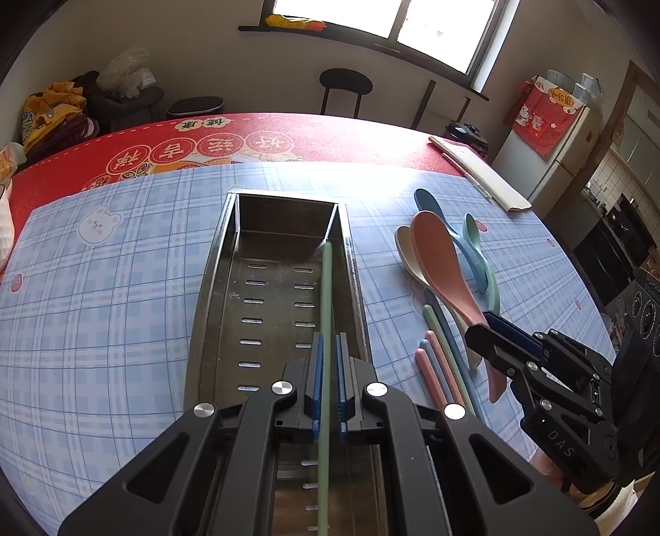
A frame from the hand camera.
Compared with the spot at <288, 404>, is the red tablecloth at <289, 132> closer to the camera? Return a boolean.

false

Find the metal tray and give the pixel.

<215, 264>

